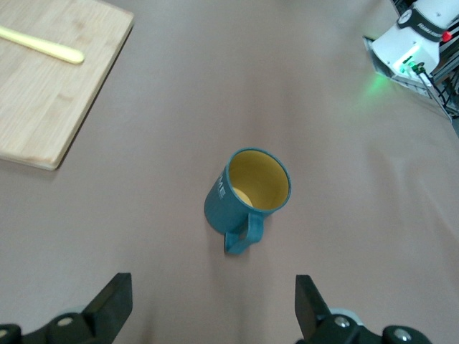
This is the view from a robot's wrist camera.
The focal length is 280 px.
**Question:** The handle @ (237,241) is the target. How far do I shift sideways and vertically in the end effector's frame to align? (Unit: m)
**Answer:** Right: 0.016 metres and down: 0.031 metres.

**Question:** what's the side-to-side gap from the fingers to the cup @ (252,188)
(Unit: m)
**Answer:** Right: 0.038 metres.

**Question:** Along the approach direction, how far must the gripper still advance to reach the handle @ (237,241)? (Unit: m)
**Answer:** 0.163 metres.

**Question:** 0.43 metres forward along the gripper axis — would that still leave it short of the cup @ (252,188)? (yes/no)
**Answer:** No.

